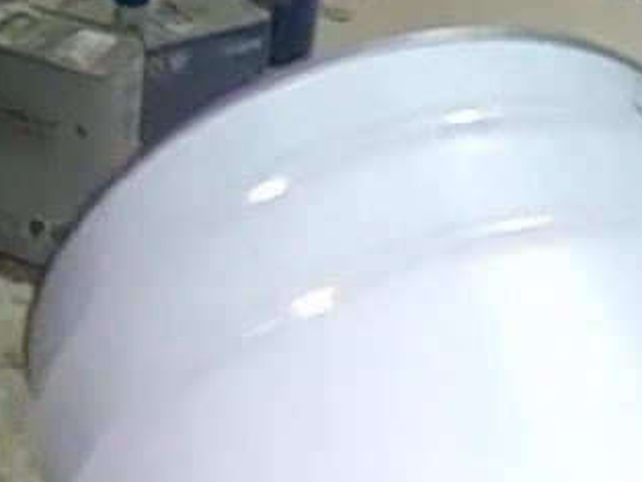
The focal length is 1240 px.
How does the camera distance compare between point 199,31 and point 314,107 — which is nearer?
point 314,107

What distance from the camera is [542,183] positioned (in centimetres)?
35.4

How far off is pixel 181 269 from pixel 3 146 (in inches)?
23.02

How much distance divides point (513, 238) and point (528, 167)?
1.22 inches

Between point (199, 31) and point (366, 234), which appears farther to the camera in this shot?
point (199, 31)

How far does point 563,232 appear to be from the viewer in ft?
1.123

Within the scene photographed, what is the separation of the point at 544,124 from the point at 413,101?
0.040 meters

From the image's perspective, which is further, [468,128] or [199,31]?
[199,31]

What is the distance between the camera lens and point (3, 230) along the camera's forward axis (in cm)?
94.1

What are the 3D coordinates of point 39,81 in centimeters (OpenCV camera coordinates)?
(-20.1, -11.5, 87.9)

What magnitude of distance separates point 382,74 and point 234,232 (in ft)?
0.221

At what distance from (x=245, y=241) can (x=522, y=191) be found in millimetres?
78

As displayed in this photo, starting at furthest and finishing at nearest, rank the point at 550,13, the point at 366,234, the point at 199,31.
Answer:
1. the point at 550,13
2. the point at 199,31
3. the point at 366,234

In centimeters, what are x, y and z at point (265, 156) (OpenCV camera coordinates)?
(-1.6, -2.5, 36.5)

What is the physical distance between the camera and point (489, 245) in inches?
13.17

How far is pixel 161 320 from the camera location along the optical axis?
1.185 ft

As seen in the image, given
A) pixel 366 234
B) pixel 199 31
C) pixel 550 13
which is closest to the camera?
pixel 366 234

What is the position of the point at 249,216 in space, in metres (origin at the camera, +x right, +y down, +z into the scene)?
(-0.020, -0.007, 0.354)

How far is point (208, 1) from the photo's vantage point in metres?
1.009

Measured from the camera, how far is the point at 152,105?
38.21 inches

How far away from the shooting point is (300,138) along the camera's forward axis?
1.192ft

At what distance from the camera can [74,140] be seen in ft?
3.015

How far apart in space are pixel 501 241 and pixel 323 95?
73mm
